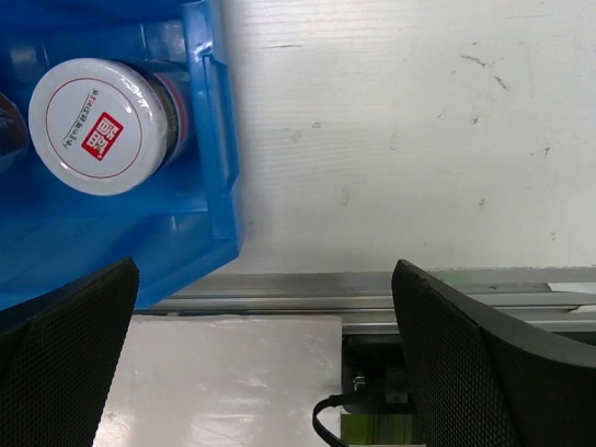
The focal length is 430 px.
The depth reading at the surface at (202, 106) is 22.4 cm.
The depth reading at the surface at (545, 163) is 28.2 cm.
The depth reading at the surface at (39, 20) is 22.4 cm.
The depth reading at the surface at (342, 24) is 25.8 cm.
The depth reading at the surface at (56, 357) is 9.5 cm.
